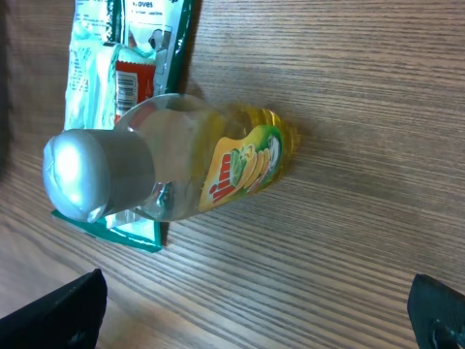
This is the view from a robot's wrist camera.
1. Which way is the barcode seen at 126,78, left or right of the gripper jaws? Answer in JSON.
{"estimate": "left"}
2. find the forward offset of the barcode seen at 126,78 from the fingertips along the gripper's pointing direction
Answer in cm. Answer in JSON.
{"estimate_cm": 16.8}
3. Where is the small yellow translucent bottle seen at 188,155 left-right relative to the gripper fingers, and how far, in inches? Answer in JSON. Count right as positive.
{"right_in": -1.1}
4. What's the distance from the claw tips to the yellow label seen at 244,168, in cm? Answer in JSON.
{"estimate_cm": 8.6}
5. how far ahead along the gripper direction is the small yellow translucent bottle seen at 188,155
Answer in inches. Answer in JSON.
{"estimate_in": 2.0}
